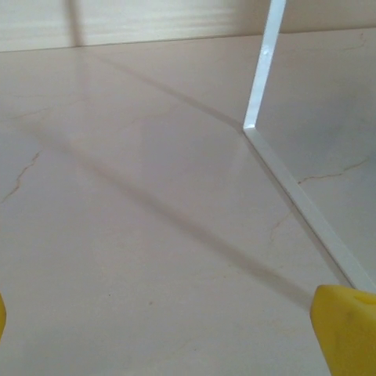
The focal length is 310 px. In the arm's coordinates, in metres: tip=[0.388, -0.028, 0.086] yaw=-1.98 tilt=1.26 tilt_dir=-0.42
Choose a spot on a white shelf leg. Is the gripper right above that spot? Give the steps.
White shelf leg: pixel (267, 63)
Where the gripper would land: (154, 374)
Offset right in the image ≈ 0.086 m
Offset up in the image ≈ 0.190 m
Image right, in the arm's axes = (cos(yaw), sin(yaw)) = (cos(-1.98), sin(-1.98)) = (-0.398, -0.917)
Image up, in the arm's axes = (-sin(yaw), cos(yaw)) = (0.917, -0.398)
Move = offset right × image right + offset up × image up = 0.086 × (-0.398, -0.917) + 0.190 × (0.917, -0.398) = (0.140, -0.154) m
Target = tip + move = (0.388, -0.028) + (0.140, -0.154) = (0.528, -0.182) m
Length of the move = √(0.140² + (-0.154)²) = 0.208 m
Lined up (within 0.02 m)? 0.208 ≥ 0.02, so no
